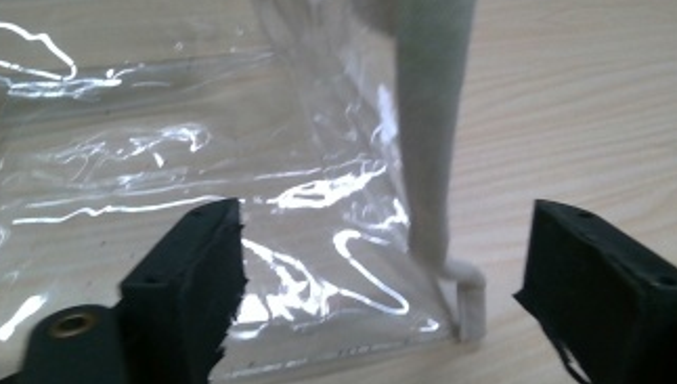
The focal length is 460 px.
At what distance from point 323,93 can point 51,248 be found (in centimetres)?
16.1

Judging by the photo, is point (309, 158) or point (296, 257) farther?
point (309, 158)

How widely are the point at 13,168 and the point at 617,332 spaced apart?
260mm

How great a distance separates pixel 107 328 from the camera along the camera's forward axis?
65mm

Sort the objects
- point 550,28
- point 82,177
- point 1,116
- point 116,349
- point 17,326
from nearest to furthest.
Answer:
point 116,349
point 17,326
point 82,177
point 1,116
point 550,28

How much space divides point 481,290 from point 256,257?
0.098m

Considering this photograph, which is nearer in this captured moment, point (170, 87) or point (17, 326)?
point (17, 326)

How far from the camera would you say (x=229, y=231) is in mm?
91

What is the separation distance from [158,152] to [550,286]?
0.670ft

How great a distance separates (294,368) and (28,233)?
0.134 metres

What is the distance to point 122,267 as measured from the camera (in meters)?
0.193

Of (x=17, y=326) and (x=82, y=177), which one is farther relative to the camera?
(x=82, y=177)

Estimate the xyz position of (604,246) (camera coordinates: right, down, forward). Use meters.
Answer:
(0.046, 0.009, 0.077)

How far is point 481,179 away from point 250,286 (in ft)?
0.418

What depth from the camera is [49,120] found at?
0.816 ft

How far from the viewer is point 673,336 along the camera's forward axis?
0.220 ft

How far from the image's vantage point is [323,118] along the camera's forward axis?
0.851ft

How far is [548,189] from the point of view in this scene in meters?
0.232

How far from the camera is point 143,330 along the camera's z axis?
0.228ft

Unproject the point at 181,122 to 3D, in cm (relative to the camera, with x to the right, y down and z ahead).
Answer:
(-8.6, -3.8, 25.2)

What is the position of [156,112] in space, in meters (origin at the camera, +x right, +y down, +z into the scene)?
(-0.101, -0.044, 0.256)

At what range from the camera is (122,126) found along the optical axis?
0.814 ft

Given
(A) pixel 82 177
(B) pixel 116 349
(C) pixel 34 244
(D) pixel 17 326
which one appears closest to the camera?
(B) pixel 116 349
